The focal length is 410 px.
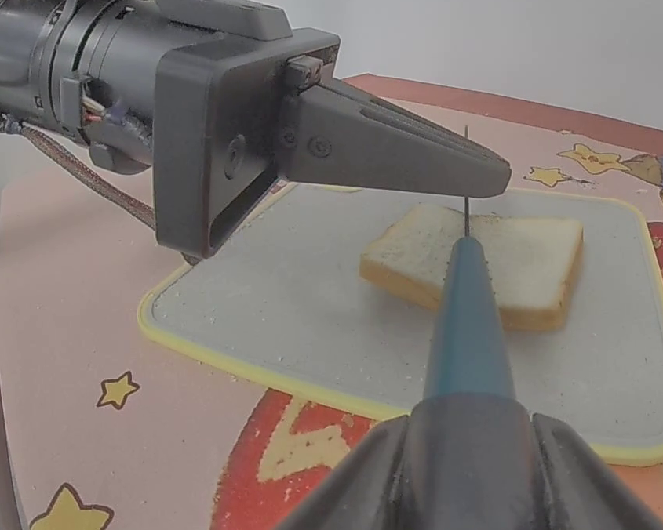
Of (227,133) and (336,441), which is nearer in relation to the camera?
(227,133)

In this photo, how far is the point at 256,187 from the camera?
12.8 cm

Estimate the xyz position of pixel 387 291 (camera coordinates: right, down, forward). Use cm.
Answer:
(2.7, 1.3, 20.0)

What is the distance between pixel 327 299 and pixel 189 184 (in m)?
0.11

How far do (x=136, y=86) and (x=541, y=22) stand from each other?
50.6cm

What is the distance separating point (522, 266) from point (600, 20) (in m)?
0.40

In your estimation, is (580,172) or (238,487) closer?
(238,487)

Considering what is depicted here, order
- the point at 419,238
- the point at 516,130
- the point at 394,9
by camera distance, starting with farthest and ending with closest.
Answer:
the point at 394,9, the point at 516,130, the point at 419,238

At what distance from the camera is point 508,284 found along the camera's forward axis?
0.567ft

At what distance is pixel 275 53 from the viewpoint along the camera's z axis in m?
0.11

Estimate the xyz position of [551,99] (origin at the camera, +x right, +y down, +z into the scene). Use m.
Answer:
(0.280, -0.221, 0.456)

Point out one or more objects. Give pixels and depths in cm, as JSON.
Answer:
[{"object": "bread", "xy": [534, 264], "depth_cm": 17.9}]

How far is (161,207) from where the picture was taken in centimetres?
10.7

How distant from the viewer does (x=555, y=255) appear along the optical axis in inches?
7.11

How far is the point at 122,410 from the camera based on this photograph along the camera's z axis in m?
0.17

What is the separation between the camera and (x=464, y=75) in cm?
55.2

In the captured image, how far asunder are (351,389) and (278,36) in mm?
127

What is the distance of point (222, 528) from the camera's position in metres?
0.12
